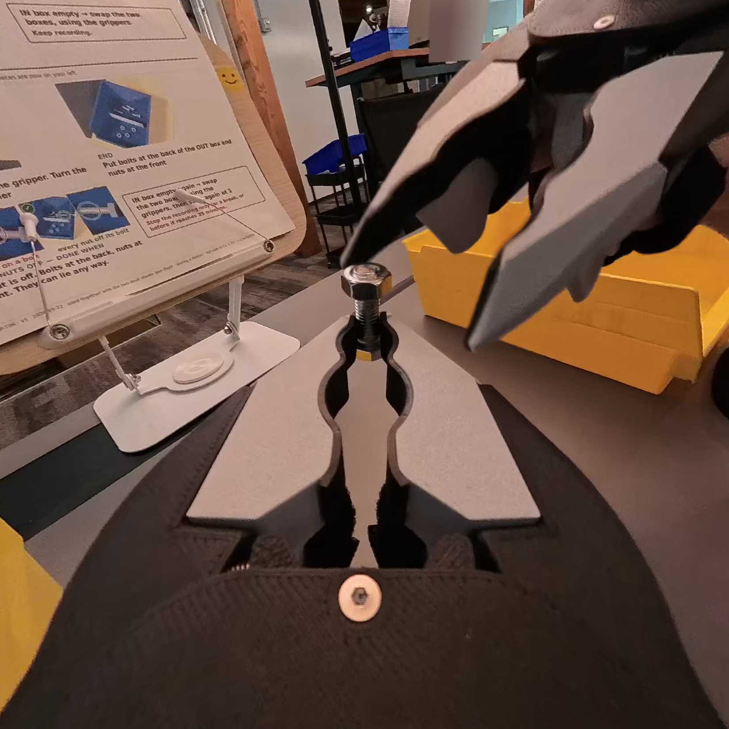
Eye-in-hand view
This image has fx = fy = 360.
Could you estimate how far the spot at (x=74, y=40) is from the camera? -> About 28.6 cm.
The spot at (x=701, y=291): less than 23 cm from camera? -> No.
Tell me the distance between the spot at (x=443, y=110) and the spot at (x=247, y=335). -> About 43.4 cm.
